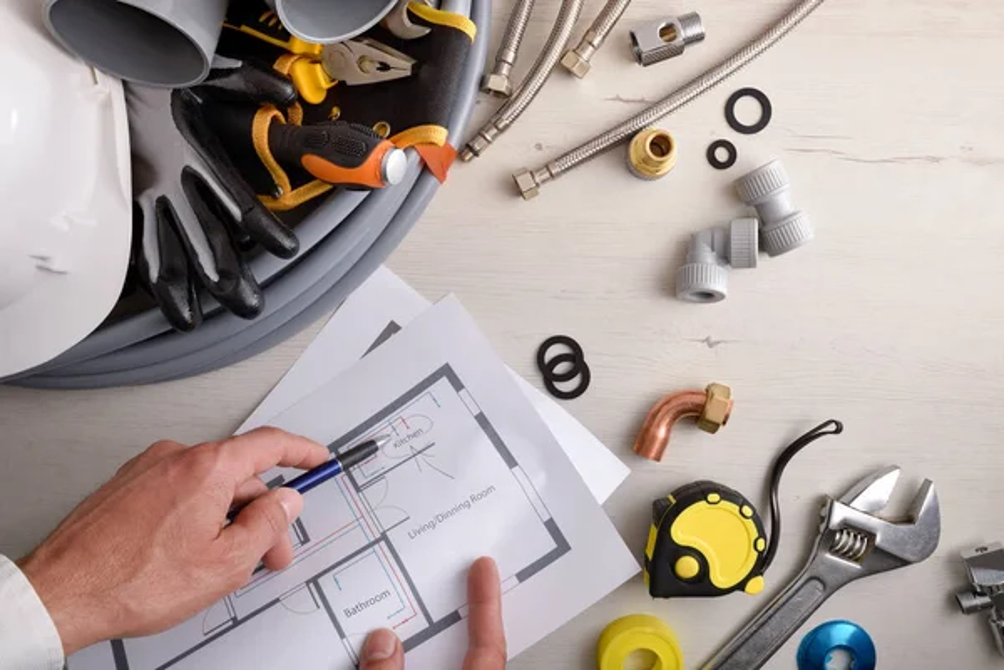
So how far is the black rubber glove at pixel (199, 195) from the white plastic fitting at pixel (775, 208)?
Options: 18.9 cm | 35.2 cm
35.2 cm
I'm about to grab the yellow tape measure at pixel (705, 543). How wide is it?
Options: 12.8 cm | 21.9 cm | 7.5 cm
7.5 cm
how wide would u say the copper elbow fitting at pixel (678, 409) is
Options: 5.9 cm | 3.2 cm
3.2 cm
If I'm looking through this camera, how far away is the blue pen?
Options: 31.6 cm | 137.5 cm | 84.3 cm | 51.6 cm
84.3 cm
